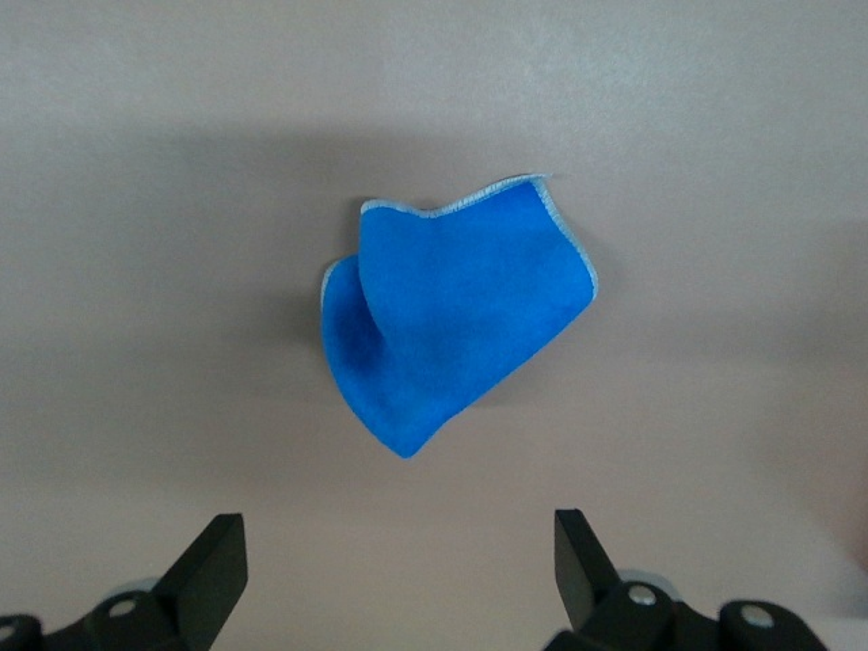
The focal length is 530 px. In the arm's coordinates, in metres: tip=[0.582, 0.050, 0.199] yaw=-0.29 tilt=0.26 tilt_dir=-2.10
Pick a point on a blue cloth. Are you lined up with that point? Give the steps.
Blue cloth: pixel (453, 292)
Going straight down, the gripper lands at: (429, 352)
Error right in the picture ≈ 0.013 m
Error up in the picture ≈ 0.026 m
Picture right, in the arm's axes = (cos(yaw), sin(yaw)) = (cos(-0.29), sin(-0.29)) = (0.958, -0.286)
Picture up, in the arm's axes = (-sin(yaw), cos(yaw)) = (0.286, 0.958)
Move = error right × picture right + error up × picture up = 0.013 × (0.958, -0.286) + 0.026 × (0.286, 0.958) = (0.020, 0.021) m
Goal = tip + move = (0.582, 0.050) + (0.020, 0.021) = (0.602, 0.071) m
Length of the move = √(0.020² + 0.021²) = 0.029 m
Lined up (within 0.02 m)? 0.029 ≥ 0.02, so no
